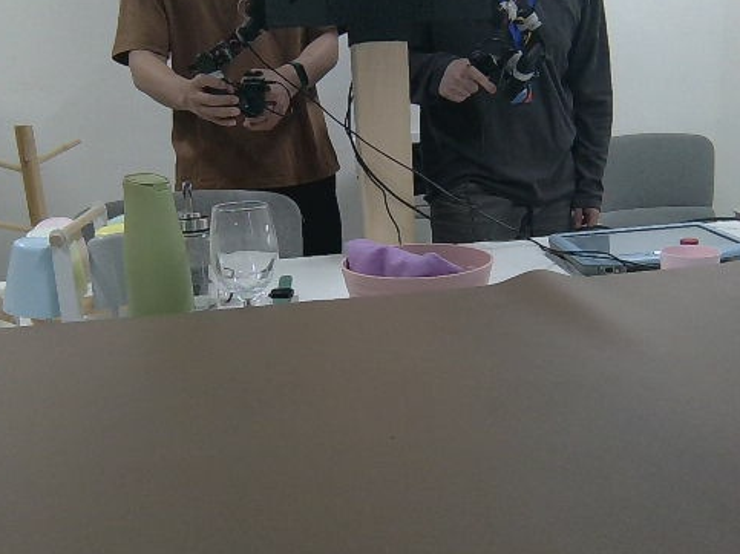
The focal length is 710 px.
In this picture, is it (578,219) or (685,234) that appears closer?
(685,234)

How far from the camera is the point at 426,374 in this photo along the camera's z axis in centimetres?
53.0

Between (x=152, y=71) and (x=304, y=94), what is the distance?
33.9 cm

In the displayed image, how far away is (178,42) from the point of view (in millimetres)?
1643

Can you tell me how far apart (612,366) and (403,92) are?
0.873m

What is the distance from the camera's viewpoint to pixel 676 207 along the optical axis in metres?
2.388

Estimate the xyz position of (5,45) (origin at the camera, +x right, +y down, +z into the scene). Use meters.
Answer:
(-1.184, -0.754, 2.332)

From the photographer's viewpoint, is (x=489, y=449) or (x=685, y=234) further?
(x=685, y=234)

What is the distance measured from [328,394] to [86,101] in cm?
222.8

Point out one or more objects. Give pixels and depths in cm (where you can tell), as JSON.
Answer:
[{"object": "wine glass", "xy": [244, 248]}, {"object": "green bottle", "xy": [155, 244], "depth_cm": 74.9}, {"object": "pink bowl", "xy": [412, 285]}]

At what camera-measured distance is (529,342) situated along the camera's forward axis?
0.584 meters

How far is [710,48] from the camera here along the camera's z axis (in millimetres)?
2743

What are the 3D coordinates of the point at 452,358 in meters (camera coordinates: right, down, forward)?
(0.065, 0.064, 0.558)

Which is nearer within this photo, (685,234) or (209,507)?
(209,507)

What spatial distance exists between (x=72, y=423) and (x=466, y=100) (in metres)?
1.309

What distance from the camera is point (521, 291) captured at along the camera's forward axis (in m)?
0.716

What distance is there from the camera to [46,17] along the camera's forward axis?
2335 millimetres

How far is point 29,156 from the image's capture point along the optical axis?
3.387 ft
